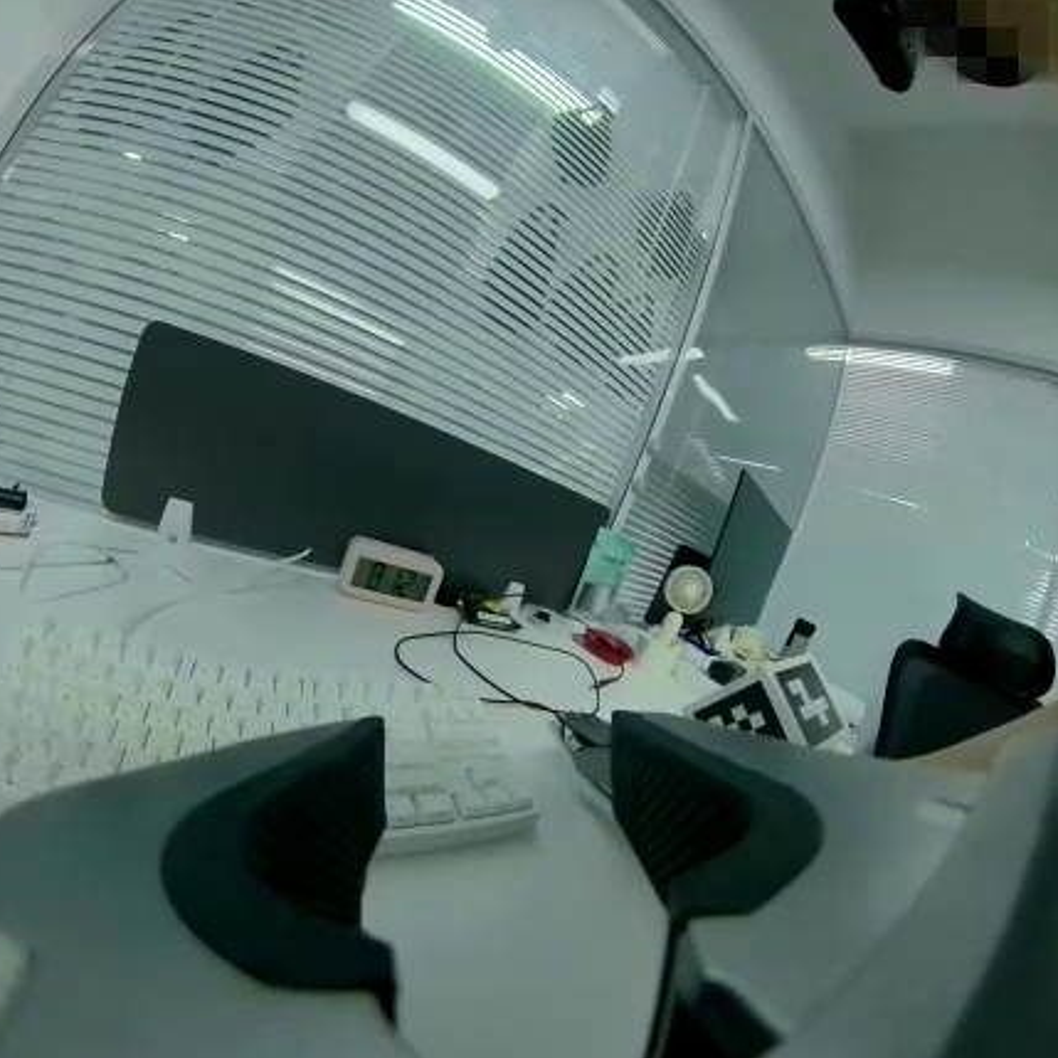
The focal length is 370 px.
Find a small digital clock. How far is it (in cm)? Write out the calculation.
Position in the image: (378, 573)
Edge pixels: (344, 563), (437, 590)
Apparent size = sqrt((437 - 344)^2 + (590 - 563)^2) = 97 px
Actual size ≈ 13.4 cm
Depth = focal length * actual size / apparent size = 370 * 13.4 / 97 = 51.1 cm
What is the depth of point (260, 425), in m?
0.397
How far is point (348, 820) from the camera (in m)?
0.068
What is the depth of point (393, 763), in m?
0.213
